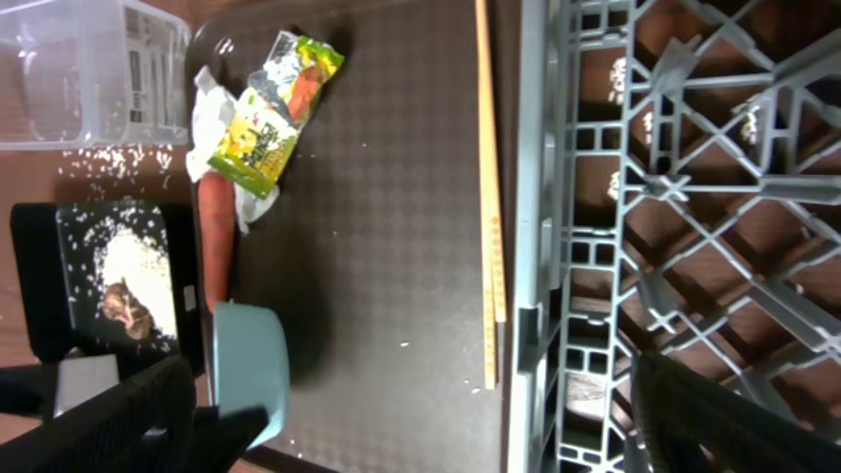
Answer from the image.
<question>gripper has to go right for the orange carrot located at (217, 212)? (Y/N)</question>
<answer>N</answer>
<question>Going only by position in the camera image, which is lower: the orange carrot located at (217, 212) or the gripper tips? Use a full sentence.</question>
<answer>The gripper tips are lower in the camera image.</answer>
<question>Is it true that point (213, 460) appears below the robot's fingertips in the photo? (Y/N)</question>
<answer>Y.</answer>
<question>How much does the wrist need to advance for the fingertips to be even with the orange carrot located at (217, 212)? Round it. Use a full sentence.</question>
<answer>Looking down the gripper's axis, the fingertips are behind the orange carrot located at (217, 212) by 0.26 m.</answer>
